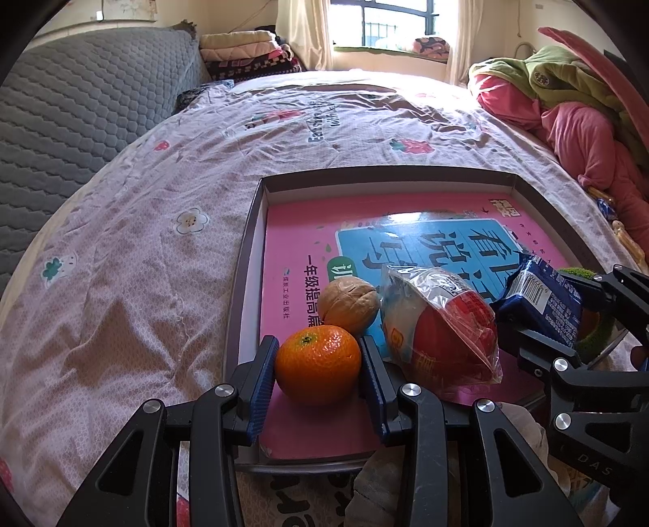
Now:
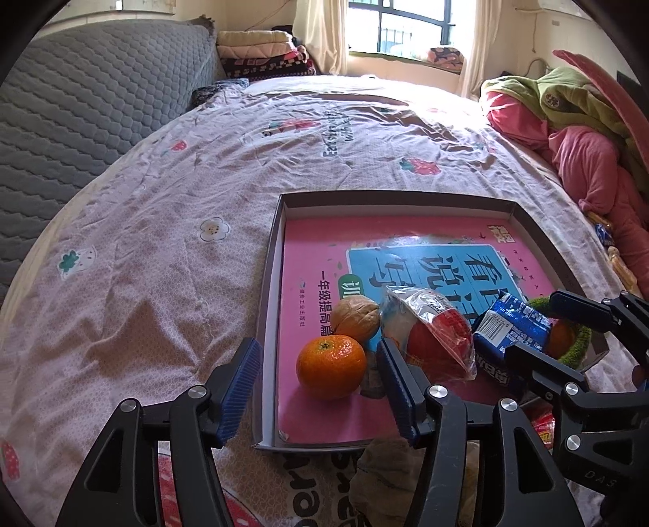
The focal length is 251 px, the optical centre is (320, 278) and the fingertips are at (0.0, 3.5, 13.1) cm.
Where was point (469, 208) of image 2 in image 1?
[469, 182]
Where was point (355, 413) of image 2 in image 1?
[351, 421]
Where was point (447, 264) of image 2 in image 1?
[450, 240]
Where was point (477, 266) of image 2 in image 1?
[483, 241]
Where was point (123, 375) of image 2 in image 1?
[100, 383]
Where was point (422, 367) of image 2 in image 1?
[434, 366]
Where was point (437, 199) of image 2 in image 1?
[434, 173]
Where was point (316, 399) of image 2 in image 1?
[302, 406]
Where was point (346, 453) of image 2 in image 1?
[343, 471]
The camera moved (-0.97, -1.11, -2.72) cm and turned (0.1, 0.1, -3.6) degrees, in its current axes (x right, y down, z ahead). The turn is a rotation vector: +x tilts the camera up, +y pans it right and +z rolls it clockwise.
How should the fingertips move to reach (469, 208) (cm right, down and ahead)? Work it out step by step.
Match in image 1: (469, 182)
Lens distortion: too large to triangulate
Depth by eye ≈ 25.8 cm
Right of the camera ≈ 18.2 cm
Down from the camera ≈ -8.5 cm
From the fingertips = (right, down, depth) − fingertips = (18.2, -8.5, 25.8) − (0.0, 3.5, 13.1) = (18.2, -12.0, 12.7) cm
Would closing now pinch that exact spot? no
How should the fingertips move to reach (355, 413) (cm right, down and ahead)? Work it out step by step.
Match in image 1: (351, 421)
Lens distortion: too large to triangulate
Depth by eye ≈ 13.7 cm
Right of the camera ≈ 2.1 cm
Down from the camera ≈ 8.3 cm
From the fingertips = (right, down, depth) − fingertips = (2.1, 8.3, 13.7) − (0.0, 3.5, 13.1) = (2.1, 4.8, 0.6) cm
Would closing now pinch that exact spot? no
